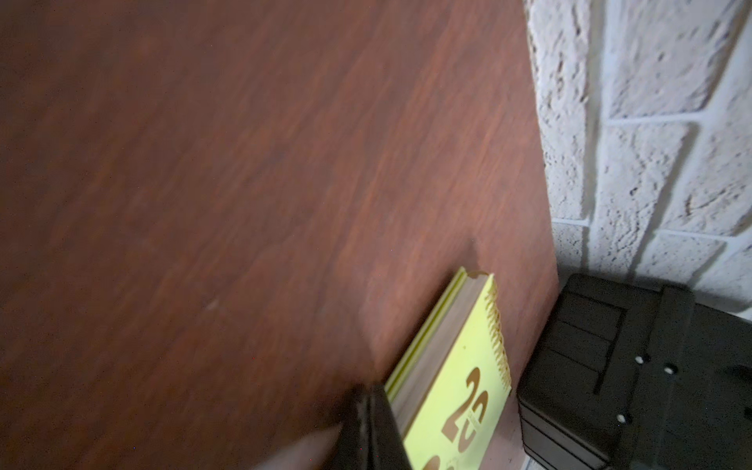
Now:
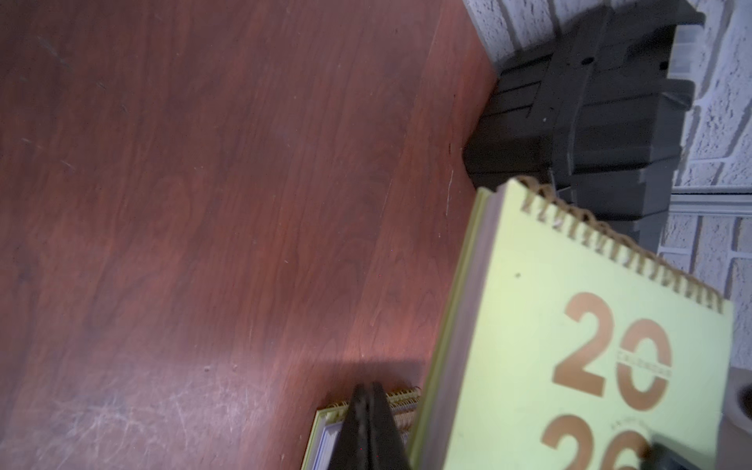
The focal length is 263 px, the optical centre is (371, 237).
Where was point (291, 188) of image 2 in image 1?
out of view
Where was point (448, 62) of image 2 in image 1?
[527, 314]
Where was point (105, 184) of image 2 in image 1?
out of view
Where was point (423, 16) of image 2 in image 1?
[520, 296]
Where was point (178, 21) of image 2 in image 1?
out of view
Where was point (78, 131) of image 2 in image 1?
out of view
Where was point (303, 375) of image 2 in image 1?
out of view
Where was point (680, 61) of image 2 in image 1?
out of view
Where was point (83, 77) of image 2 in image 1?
out of view
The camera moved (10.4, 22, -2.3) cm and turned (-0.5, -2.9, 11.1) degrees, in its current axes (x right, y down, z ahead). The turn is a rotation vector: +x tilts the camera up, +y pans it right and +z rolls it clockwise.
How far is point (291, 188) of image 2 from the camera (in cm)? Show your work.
Match in image 1: out of view, so can't triangulate
Depth by eye ~ 18.4 cm
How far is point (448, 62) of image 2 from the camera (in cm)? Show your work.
Match in image 1: (527, 314)
Lens distortion: small, but non-square pixels can throw off triangulation
Depth by eye ~ 28.8 cm
